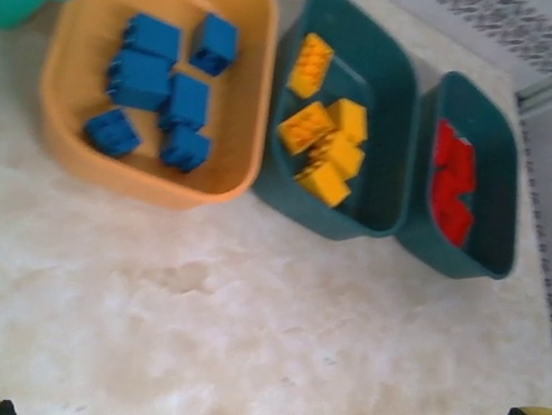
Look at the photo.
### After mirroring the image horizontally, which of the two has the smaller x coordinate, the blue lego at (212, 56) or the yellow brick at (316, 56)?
The yellow brick

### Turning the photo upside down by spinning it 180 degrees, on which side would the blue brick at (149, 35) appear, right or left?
Right

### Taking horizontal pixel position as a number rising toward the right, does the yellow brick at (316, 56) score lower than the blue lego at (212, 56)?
No

